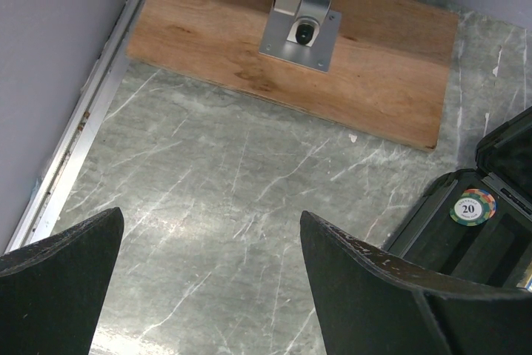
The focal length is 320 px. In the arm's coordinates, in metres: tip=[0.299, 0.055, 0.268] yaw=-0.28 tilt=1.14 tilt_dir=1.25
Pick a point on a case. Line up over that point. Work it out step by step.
Case: at (484, 253)
Where the gripper would land: (200, 244)
Error right in the picture ≈ 0.336 m
Error up in the picture ≈ -0.008 m
Picture right, in the arm's axes = (cos(yaw), sin(yaw)) = (cos(-0.28), sin(-0.28)) = (0.961, -0.276)
Picture up, in the arm's axes = (-sin(yaw), cos(yaw)) = (0.276, 0.961)
Move = error right · picture right + error up · picture up = 0.336 · (0.961, -0.276) + (-0.008) · (0.276, 0.961) = (0.321, -0.100) m
Goal = tip + move = (0.299, 0.055) + (0.321, -0.100) = (0.620, -0.045) m
Length of the move = √(0.321² + (-0.100)²) = 0.336 m
Lined up before moving (within 0.02 m)? 0.336 ≥ 0.02, so no
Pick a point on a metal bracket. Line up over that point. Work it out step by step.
Metal bracket: at (298, 40)
Where the gripper would land: (200, 244)
Error right in the picture ≈ 0.117 m
Error up in the picture ≈ 0.255 m
Picture right, in the arm's axes = (cos(yaw), sin(yaw)) = (cos(-0.28), sin(-0.28)) = (0.961, -0.276)
Picture up, in the arm's axes = (-sin(yaw), cos(yaw)) = (0.276, 0.961)
Move = error right · picture right + error up · picture up = 0.117 · (0.961, -0.276) + 0.255 · (0.276, 0.961) = (0.183, 0.213) m
Goal = tip + move = (0.299, 0.055) + (0.183, 0.213) = (0.482, 0.268) m
Length of the move = √(0.183² + 0.213²) = 0.281 m
Lined up before moving (within 0.02 m)? 0.281 ≥ 0.02, so no
